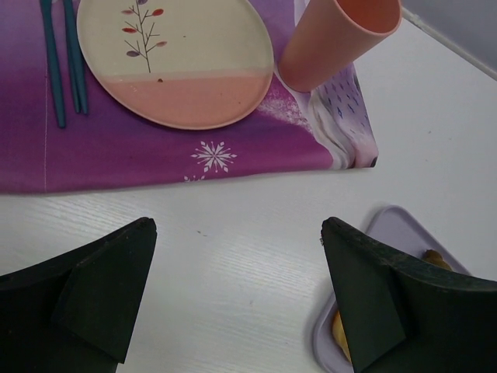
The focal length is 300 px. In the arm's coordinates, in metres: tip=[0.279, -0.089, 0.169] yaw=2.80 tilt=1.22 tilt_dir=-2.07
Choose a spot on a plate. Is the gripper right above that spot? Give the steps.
Plate: pixel (175, 58)
Where the gripper would land: (183, 253)
Offset right in the picture ≈ -0.023 m
Offset up in the picture ≈ 0.202 m
Picture right, in the arm's axes = (cos(yaw), sin(yaw)) = (cos(2.80), sin(2.80)) = (-0.942, 0.335)
Picture up, in the arm's axes = (-sin(yaw), cos(yaw)) = (-0.335, -0.942)
Move = offset right * picture right + offset up * picture up = -0.023 * (-0.942, 0.335) + 0.202 * (-0.335, -0.942) = (-0.046, -0.198) m
Target = tip + move = (0.279, -0.089) + (-0.046, -0.198) = (0.233, -0.287) m
Length of the move = sqrt((-0.046)^2 + (-0.198)^2) = 0.203 m
Lined up (within 0.02 m)? 0.203 >= 0.02, so no
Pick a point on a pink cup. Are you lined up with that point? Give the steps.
Pink cup: pixel (334, 39)
Where the gripper would land: (183, 253)
Offset right in the picture ≈ 0.113 m
Offset up in the picture ≈ 0.194 m
Picture right, in the arm's axes = (cos(yaw), sin(yaw)) = (cos(2.80), sin(2.80)) = (-0.942, 0.335)
Picture up, in the arm's axes = (-sin(yaw), cos(yaw)) = (-0.335, -0.942)
Move = offset right * picture right + offset up * picture up = 0.113 * (-0.942, 0.335) + 0.194 * (-0.335, -0.942) = (-0.171, -0.145) m
Target = tip + move = (0.279, -0.089) + (-0.171, -0.145) = (0.108, -0.234) m
Length of the move = sqrt((-0.171)^2 + (-0.145)^2) = 0.224 m
Lined up (within 0.02 m)? 0.224 >= 0.02, so no
